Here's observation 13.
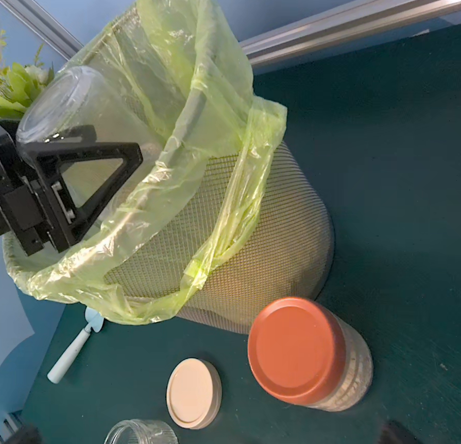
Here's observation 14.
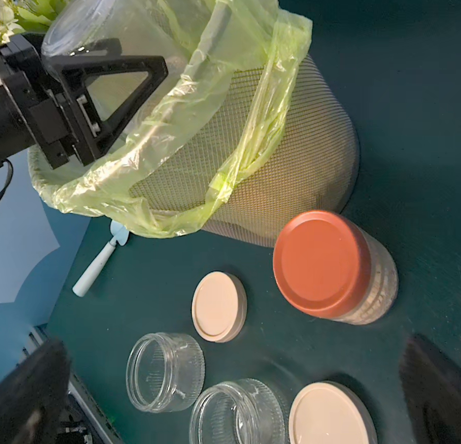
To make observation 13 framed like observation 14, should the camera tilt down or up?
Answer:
Down
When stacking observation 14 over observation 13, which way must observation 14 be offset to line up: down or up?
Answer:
Down
